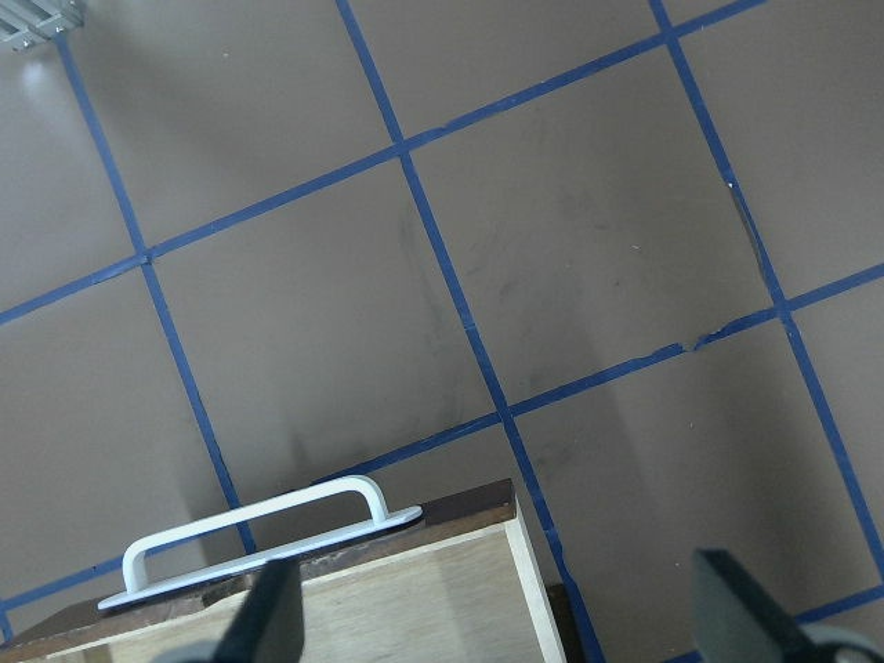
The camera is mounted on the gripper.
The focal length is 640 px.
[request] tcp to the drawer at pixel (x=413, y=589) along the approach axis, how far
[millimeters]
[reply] Something like 243mm.
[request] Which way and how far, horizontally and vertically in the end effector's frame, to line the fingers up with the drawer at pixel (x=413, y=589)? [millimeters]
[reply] Move the gripper 33mm to the left and 131mm down.
